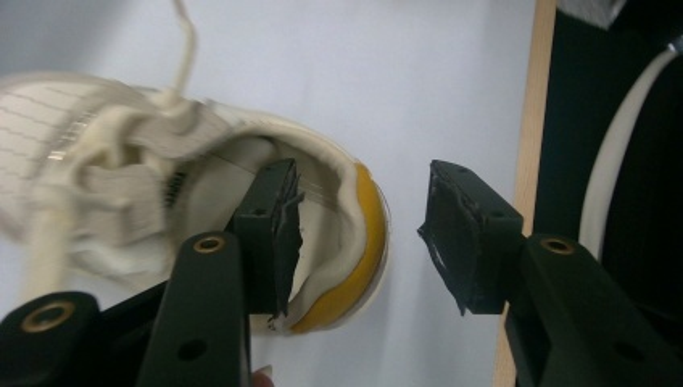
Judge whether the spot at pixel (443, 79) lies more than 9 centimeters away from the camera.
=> Yes.
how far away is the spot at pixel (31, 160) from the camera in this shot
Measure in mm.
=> 107 millimeters.
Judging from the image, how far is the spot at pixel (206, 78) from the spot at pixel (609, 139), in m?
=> 0.282 meters.
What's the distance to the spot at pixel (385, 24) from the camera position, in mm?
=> 187 millimeters.
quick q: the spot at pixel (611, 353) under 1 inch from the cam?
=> No.
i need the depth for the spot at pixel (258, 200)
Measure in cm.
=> 8.1 centimeters.
